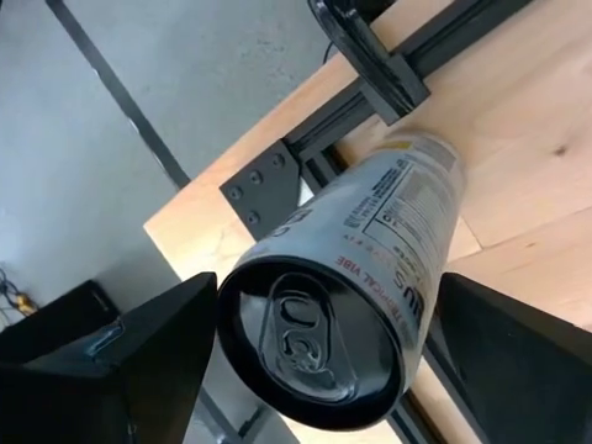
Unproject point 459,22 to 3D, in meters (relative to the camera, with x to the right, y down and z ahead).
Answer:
(0.073, -0.089, 0.180)

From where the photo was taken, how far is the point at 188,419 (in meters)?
0.085

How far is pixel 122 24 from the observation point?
123.5 centimetres

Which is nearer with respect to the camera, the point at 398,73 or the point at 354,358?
the point at 354,358

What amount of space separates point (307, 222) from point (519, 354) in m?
0.059

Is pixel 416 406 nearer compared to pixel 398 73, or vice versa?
pixel 398 73

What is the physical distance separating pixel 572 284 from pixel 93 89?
5.067 ft

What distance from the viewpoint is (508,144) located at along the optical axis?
20.5 cm

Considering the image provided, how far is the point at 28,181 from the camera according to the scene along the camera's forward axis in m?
1.769

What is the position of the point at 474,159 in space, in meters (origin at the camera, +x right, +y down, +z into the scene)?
(0.094, -0.033, 0.215)

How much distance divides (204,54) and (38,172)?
3.476ft

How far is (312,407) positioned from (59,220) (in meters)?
1.987

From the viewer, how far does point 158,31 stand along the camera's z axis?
119.1 centimetres

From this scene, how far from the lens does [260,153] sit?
0.240m

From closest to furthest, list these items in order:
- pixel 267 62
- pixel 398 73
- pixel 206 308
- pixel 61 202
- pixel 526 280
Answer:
1. pixel 206 308
2. pixel 398 73
3. pixel 526 280
4. pixel 267 62
5. pixel 61 202

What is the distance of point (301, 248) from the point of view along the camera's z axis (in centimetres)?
9.8

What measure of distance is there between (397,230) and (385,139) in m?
0.119

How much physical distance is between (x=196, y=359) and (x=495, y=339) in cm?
6.3

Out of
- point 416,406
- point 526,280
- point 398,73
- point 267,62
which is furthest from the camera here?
point 267,62

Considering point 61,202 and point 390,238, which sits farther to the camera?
point 61,202

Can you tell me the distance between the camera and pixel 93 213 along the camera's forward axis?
5.419 feet

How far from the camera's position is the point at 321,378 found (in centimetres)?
10.3

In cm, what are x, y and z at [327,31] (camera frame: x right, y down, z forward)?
(1.4, -8.8, 18.4)
